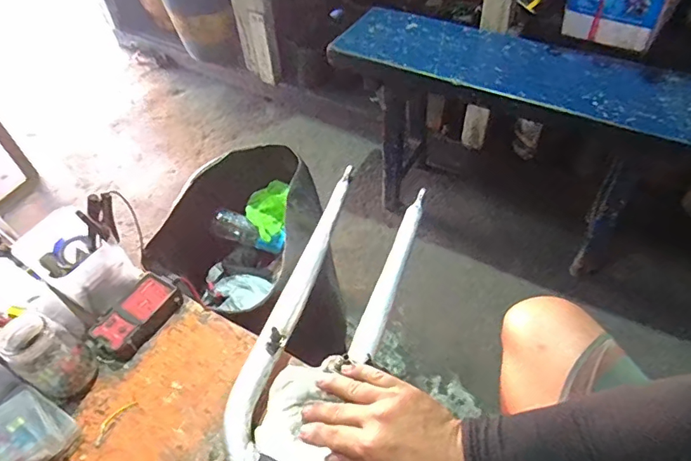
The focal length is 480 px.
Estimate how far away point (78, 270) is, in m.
0.60
